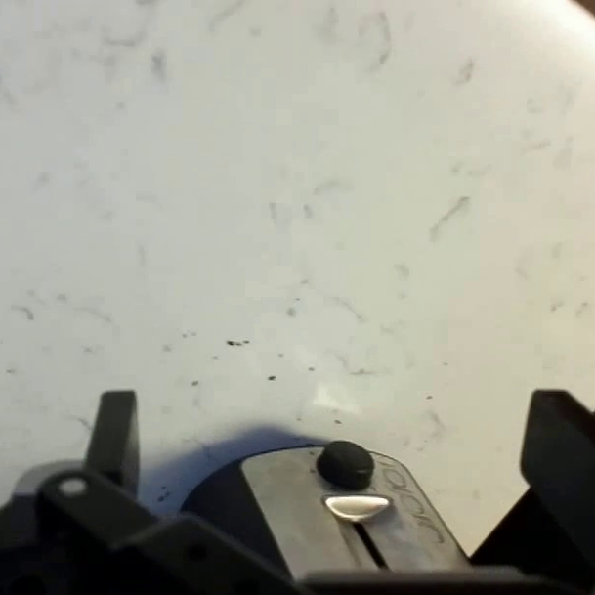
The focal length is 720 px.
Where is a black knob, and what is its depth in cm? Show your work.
Pixel: (343, 462)
Edge pixels: (322, 452), (371, 477)
Apparent size = sqrt((371 - 322)^2 + (477 - 452)^2) = 55 px
Physical size ≈ 2.7 cm
Distance from the camera = focal length * physical size / apparent size = 720 * 2.7 / 55 = 35.3 cm
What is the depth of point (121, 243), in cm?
32.3
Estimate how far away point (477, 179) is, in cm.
35.2
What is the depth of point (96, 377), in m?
0.355
